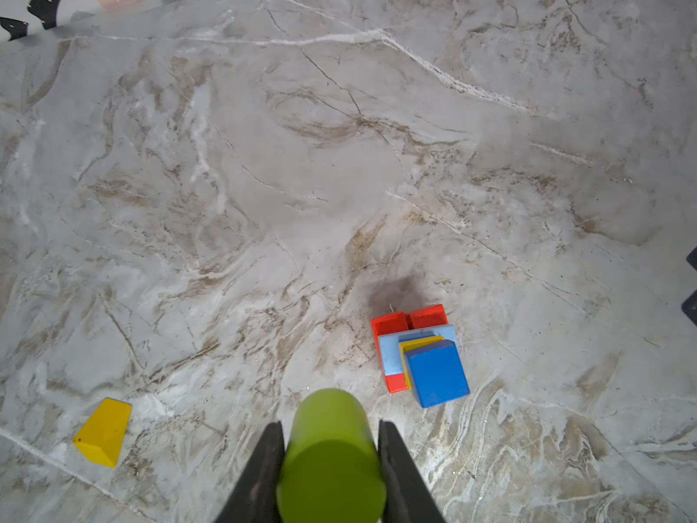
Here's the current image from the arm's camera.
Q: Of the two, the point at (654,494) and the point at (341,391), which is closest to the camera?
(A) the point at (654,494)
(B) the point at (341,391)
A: B
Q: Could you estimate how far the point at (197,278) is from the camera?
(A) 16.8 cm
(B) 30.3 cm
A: B
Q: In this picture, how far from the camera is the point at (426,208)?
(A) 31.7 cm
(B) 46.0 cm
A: A
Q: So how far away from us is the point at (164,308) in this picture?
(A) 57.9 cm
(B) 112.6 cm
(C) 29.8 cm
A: C
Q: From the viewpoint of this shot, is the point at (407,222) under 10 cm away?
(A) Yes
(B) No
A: B
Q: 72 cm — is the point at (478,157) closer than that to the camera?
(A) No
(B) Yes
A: B
